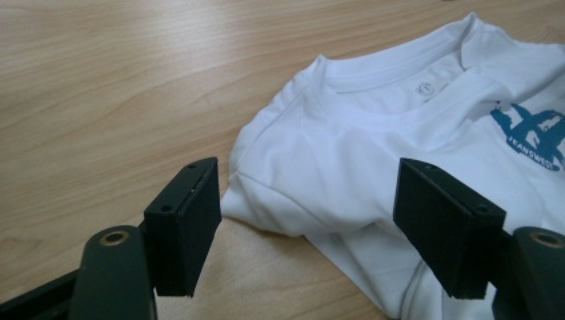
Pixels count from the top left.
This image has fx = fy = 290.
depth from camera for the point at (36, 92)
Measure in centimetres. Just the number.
15.8
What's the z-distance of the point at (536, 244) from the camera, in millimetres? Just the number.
60
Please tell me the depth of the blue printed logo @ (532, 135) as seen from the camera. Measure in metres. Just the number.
0.186
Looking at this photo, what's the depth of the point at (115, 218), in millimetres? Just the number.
130
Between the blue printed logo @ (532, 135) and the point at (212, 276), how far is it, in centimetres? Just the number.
21.2
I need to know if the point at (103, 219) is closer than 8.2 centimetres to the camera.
no
